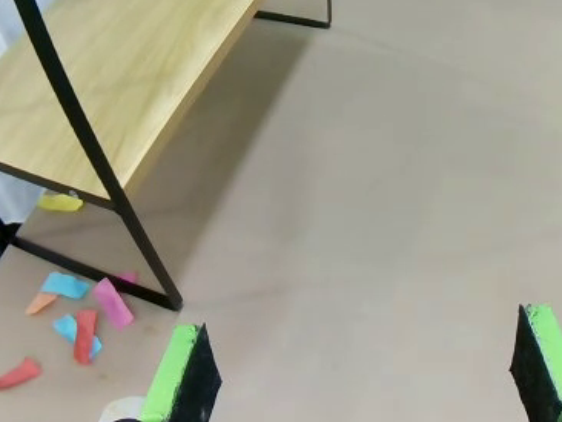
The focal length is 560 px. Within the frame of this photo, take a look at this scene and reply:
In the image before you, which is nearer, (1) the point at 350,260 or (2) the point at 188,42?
(2) the point at 188,42

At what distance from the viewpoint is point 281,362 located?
0.44 m

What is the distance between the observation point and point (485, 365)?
0.41 m

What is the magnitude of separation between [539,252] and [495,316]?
79 mm

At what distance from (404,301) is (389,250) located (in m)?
0.05

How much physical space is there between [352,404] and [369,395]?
0.01 metres

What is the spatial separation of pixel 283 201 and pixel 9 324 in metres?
0.29

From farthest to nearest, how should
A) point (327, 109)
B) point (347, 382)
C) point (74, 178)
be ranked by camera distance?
point (327, 109) → point (347, 382) → point (74, 178)

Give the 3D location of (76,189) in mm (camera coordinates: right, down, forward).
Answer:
(-135, -12, 352)

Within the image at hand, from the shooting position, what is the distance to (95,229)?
0.53 m

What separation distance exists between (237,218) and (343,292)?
0.405ft

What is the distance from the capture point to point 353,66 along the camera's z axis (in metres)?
0.62

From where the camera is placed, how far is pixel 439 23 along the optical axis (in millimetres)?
653

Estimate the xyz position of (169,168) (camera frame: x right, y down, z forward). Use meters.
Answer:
(-0.114, -0.043, 0.564)

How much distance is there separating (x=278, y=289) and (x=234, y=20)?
227mm

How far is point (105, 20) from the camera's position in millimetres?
451

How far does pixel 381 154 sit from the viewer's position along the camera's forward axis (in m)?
0.54

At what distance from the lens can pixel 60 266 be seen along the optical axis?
0.51 metres

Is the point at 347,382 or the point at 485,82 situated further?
the point at 485,82

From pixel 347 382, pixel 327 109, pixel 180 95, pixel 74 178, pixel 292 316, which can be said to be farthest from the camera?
pixel 327 109

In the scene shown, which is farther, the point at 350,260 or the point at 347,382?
the point at 350,260

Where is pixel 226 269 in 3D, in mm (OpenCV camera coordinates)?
(-48, 52, 490)

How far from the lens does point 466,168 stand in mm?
525
